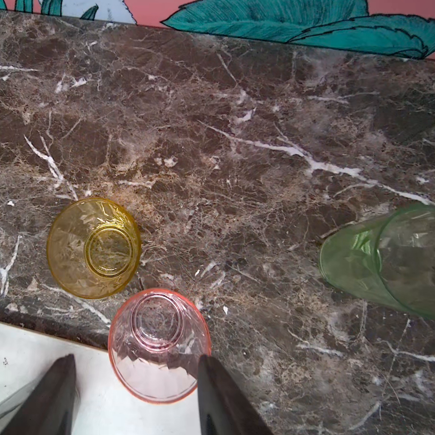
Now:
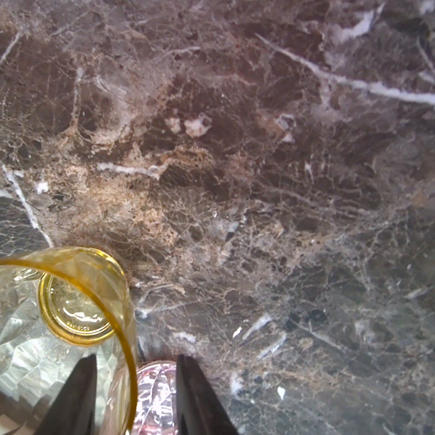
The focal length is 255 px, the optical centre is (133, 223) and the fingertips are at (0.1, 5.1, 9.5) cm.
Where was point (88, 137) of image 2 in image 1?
[114, 167]
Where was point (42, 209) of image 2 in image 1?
[87, 205]
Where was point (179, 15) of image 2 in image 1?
[160, 111]
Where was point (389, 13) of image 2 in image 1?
[259, 111]
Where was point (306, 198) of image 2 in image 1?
[229, 197]
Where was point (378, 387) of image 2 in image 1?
[281, 304]
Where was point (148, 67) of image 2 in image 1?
[145, 134]
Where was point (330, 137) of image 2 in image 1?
[237, 166]
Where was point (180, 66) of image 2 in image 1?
[161, 134]
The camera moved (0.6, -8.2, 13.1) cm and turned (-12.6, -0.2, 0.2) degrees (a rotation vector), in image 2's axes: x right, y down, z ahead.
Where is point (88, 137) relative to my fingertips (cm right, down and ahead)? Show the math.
Same point in image 1: (114, 167)
Lens distortion: small
Without the rotation = (114, 167) rotated by (12.6, 0.2, -0.2) degrees = (113, 104)
Parallax in y = 104 - 137 = -33 px
Pixels from centre = 104 - 223 = -119 px
Depth = (focal length * move down - pixels from centre * move ahead) / parallax = (255 * (-8.2) - (-119) * 13.1) / (-33) = (-2091 - (-1558.9)) / (-33) = -532.1 / (-33) = 16.1 cm
Right of the camera ≈ -2.8 cm
Down from the camera ≈ -5.1 cm
From the fingertips = (right, down, depth) - fingertips = (-2.8, -5.1, 16.1) - (0.1, 5.1, 9.5) = (-2.9, -10.2, 6.6) cm
Would the fingertips close on that exact spot? no
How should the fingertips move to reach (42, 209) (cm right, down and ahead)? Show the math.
Same point in image 1: (87, 205)
Lens distortion: small
Without the rotation = (87, 205) rotated by (12.6, 0.2, -0.2) degrees = (86, 147)
Parallax in y = 147 - 209 = -62 px
Pixels from centre = 147 - 223 = -76 px
Depth = (focal length * move down - pixels from centre * move ahead) / parallax = (255 * (-8.2) - (-76) * 13.1) / (-62) = (-2091 - (-995.6)) / (-62) = -1095.4 / (-62) = 17.7 cm
Right of the camera = (x - centre x) * depth / focal length = (42 - 133) * 17.7 / 255 = -6.3 cm
Down from the camera = (y - centre y) * depth / focal length = (209 - 223) * 17.7 / 255 = -1.0 cm
From the fingertips = (right, down, depth) - fingertips = (-6.3, -1.0, 17.7) - (0.1, 5.1, 9.5) = (-6.4, -6.1, 8.2) cm
Would the fingertips close on that exact spot? no
